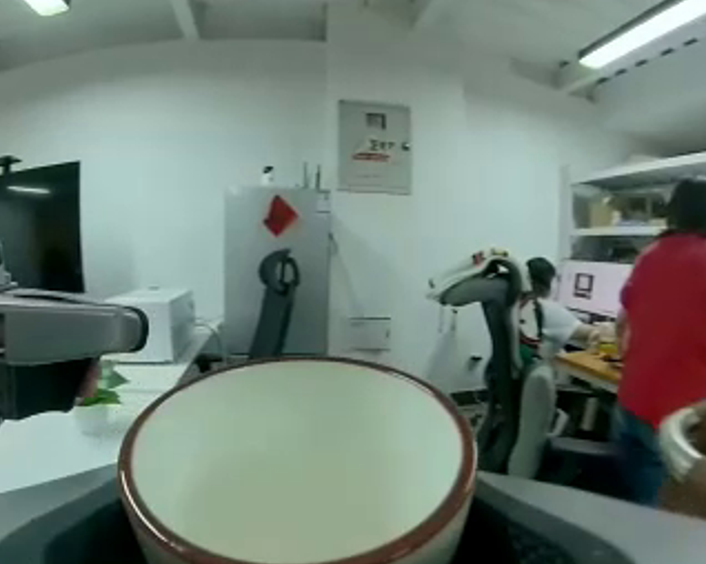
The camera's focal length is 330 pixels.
Q: Guess how far pixel 23,187 is from the lens. Reply in plain English.
A: I'd estimate 1.26 m.
Q: I'd like the distance from the camera to pixel 132,376. Reply in plain English.
A: It's 1.00 m away.
Q: Compute the depth of pixel 140,378 in camera coordinates. Reply in plain English.
A: The depth is 1.00 m.
Q: Checking: how far is pixel 140,378 from pixel 23,187? Reply in plain English.
A: It comes to 1.34 m.
Q: Find the depth of pixel 587,351. Reply in plain English.
A: I'd estimate 1.54 m.
Q: Is pixel 316,347 more in the foreground than pixel 407,105? Yes or no?
A: yes
Q: Along the viewing direction, how far away is pixel 134,32? Reply in plain English.
A: Depth: 1.76 m.
